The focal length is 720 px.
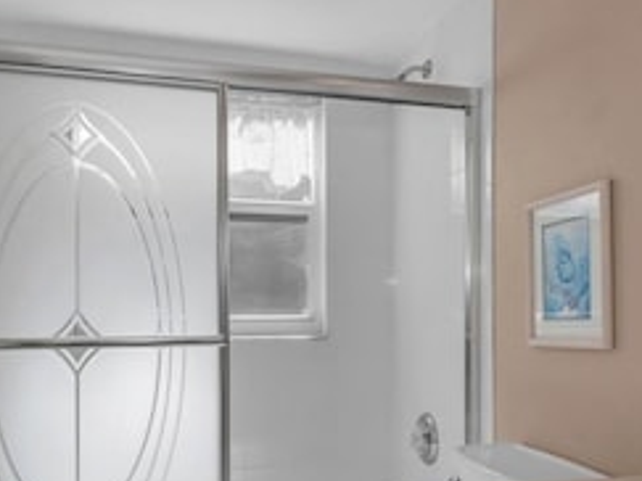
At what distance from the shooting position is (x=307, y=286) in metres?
2.96

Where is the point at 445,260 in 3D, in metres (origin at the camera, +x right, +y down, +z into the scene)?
(0.43, 0.08, 2.43)

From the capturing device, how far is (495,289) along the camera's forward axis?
2138mm

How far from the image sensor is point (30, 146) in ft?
6.57

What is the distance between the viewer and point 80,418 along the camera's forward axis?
195 cm

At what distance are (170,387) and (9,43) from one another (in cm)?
100

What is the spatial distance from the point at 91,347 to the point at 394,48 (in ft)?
5.24

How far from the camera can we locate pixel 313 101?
8.33 feet

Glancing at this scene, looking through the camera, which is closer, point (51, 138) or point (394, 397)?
point (51, 138)

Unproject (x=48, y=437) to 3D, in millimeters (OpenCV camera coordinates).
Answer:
(-724, 534, 1922)

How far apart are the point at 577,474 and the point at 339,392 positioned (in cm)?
144

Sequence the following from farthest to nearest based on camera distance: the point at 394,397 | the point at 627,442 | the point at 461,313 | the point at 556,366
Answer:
the point at 394,397
the point at 461,313
the point at 556,366
the point at 627,442

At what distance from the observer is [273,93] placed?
7.28 feet

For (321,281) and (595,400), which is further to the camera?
(321,281)

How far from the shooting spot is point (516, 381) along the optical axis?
1976 mm

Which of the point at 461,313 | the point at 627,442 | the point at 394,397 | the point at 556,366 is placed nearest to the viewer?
the point at 627,442

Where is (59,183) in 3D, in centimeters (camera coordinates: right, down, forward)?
(-70, -14, 201)

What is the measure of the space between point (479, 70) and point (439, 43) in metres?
0.34

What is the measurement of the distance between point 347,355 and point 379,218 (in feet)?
1.89

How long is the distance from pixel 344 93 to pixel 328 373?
1168mm

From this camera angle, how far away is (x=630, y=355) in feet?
4.80

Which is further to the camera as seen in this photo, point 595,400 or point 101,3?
point 101,3

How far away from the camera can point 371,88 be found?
7.55 feet
